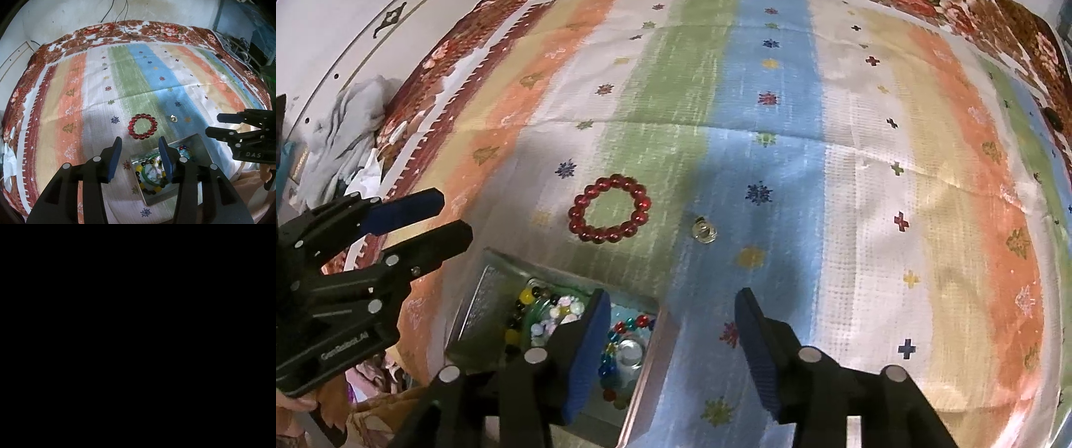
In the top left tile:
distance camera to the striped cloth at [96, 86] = 32.5 centimeters.
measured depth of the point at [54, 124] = 24.0 centimeters.
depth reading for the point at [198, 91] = 34.6 centimeters.
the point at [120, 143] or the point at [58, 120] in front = The point at [120, 143].
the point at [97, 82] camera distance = 33.5 centimeters.
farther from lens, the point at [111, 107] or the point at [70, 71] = The point at [70, 71].
